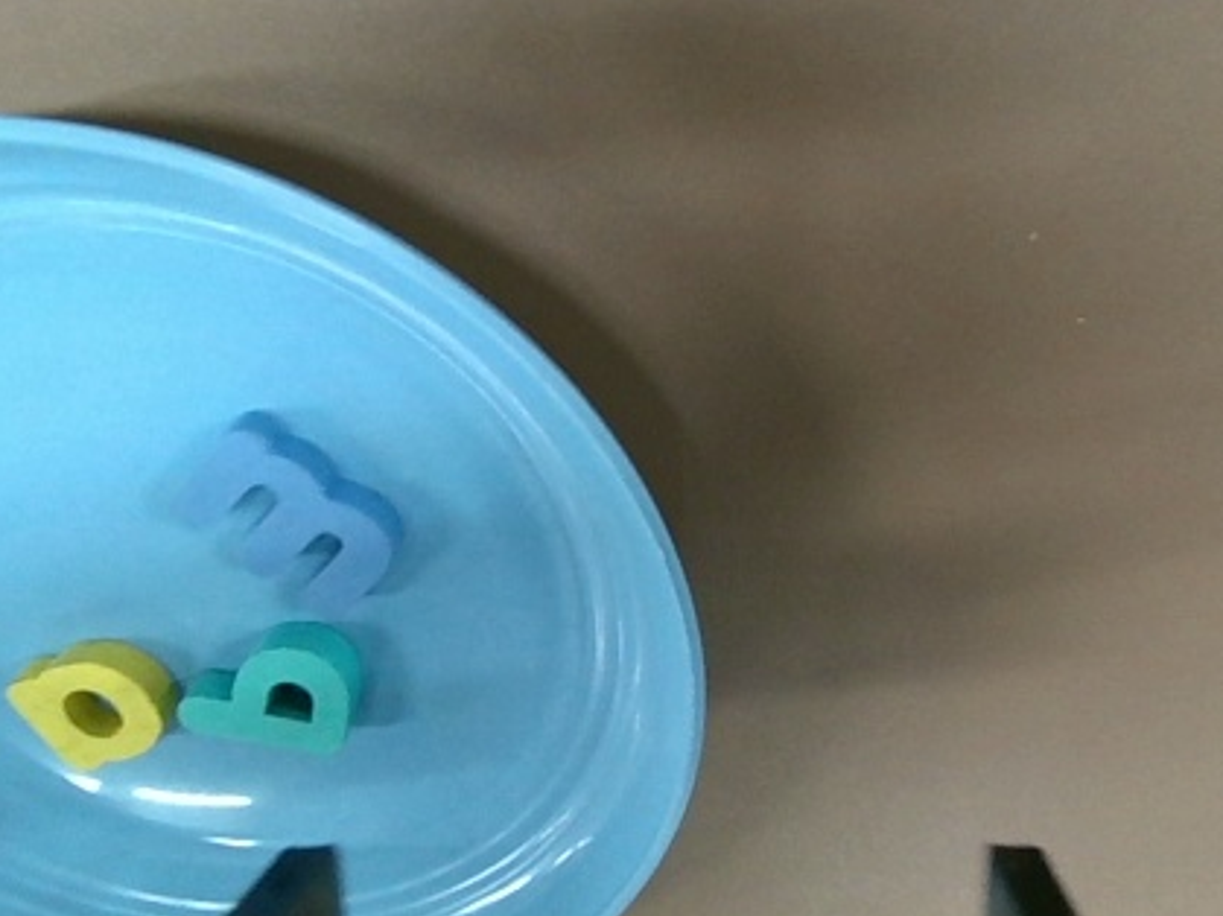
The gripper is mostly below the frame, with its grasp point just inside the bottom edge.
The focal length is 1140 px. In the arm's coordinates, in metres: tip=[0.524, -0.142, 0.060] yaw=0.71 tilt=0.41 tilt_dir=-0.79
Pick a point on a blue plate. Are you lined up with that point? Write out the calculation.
Blue plate: pixel (45, 310)
Where the gripper would land: (672, 701)
Offset right in the image ~ -0.099 m
Offset up in the image ~ 0.067 m
Image right, in the arm's axes = (cos(yaw), sin(yaw)) = (cos(0.71), sin(0.71)) = (0.758, 0.652)
Image up, in the arm's axes = (-sin(yaw), cos(yaw)) = (-0.652, 0.758)
Move = offset right * image right + offset up * image up = -0.099 * (0.758, 0.652) + 0.067 * (-0.652, 0.758) = (-0.119, -0.014) m
New position = tip + move = (0.524, -0.142) + (-0.119, -0.014) = (0.405, -0.156) m
Length of the move = sqrt((-0.119)**2 + (-0.014)**2) = 0.120 m
Lined up (within 0.02 m)? 0.120 >= 0.02, so no
